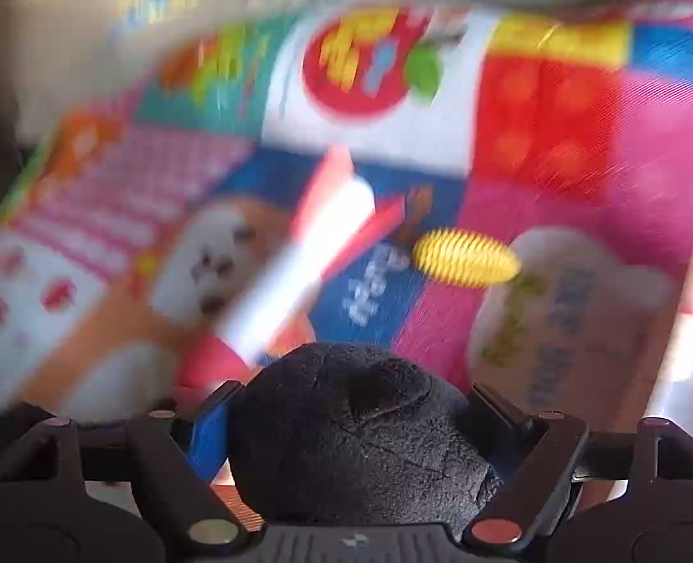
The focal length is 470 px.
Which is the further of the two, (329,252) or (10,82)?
(10,82)

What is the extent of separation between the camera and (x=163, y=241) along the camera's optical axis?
1.126ft

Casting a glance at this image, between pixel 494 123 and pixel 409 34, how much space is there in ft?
0.344

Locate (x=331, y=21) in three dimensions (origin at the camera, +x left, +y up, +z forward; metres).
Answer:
(0.014, 0.235, 0.390)

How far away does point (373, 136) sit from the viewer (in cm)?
36.4

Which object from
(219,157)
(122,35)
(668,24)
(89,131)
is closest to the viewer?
(668,24)

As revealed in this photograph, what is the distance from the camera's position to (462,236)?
28.9 cm

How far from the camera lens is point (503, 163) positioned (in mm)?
311

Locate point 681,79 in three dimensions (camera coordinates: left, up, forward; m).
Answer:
(-0.213, 0.128, 0.232)

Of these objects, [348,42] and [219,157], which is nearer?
[348,42]

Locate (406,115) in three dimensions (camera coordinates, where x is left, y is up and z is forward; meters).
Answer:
(-0.045, 0.124, 0.342)

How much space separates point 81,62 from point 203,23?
30.5 centimetres

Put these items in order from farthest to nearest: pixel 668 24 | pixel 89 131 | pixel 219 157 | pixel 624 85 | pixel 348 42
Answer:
pixel 89 131
pixel 219 157
pixel 348 42
pixel 668 24
pixel 624 85

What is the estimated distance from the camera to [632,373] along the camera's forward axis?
245mm

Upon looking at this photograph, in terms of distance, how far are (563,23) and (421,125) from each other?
13.9 centimetres

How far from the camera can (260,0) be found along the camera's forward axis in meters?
1.012

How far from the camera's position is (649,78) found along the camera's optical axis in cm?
24.0

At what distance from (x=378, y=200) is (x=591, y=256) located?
158 millimetres

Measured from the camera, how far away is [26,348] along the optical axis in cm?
28.1

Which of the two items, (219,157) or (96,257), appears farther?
(219,157)

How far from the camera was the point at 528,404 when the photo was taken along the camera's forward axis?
0.243 meters

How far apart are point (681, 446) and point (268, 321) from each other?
21.6 cm

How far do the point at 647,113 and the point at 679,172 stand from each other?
4.2 cm
